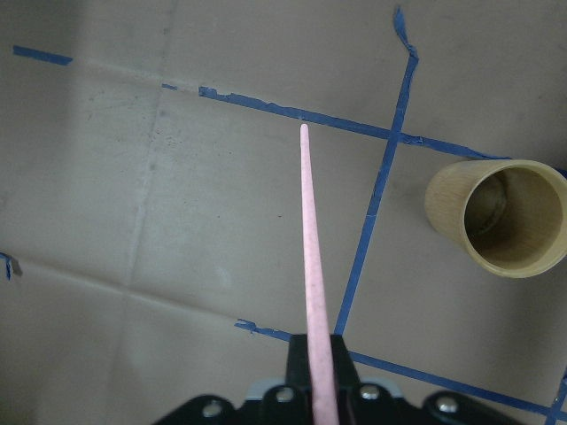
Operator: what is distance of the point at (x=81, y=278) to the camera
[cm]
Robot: 48.0 centimeters
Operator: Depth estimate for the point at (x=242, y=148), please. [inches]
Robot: 17.2 inches
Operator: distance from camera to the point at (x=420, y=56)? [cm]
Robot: 40.1 centimeters
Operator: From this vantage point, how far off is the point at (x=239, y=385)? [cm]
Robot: 46.9 centimeters
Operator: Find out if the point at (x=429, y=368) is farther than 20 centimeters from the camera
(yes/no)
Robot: yes
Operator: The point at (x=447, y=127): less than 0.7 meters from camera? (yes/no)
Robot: yes
